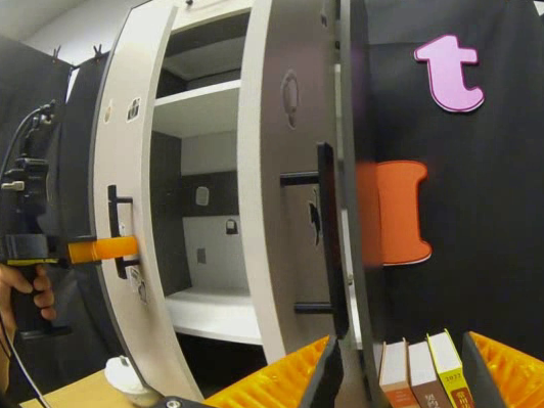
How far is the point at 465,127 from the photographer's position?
29.81 inches

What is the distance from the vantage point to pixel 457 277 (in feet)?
2.485

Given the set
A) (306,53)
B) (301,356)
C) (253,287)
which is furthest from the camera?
(306,53)

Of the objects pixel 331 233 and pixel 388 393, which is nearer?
pixel 331 233

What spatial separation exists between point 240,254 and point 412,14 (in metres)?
0.959

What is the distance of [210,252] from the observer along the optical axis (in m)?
0.826

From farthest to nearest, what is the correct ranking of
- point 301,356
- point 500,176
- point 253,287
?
point 500,176 → point 253,287 → point 301,356

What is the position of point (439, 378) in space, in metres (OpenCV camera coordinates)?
(0.214, 0.301, 0.373)

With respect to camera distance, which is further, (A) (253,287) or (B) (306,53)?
(B) (306,53)

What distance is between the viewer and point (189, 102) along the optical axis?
56.8cm

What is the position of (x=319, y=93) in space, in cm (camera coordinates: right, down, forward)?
(4.7, -13.8, 34.4)

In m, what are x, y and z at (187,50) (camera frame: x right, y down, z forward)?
(-0.216, -0.362, 0.638)

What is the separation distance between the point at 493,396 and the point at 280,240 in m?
0.159

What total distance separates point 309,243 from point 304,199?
0.041 m

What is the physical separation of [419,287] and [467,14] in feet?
3.290

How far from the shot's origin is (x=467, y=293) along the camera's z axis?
0.745 metres

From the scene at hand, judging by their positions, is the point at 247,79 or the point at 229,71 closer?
the point at 247,79

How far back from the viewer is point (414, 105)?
2.648 ft

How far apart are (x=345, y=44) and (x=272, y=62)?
287mm

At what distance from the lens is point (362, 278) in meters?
0.407

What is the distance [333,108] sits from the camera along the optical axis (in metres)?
0.414

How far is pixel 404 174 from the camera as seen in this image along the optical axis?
2.622ft

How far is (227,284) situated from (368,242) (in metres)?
0.451
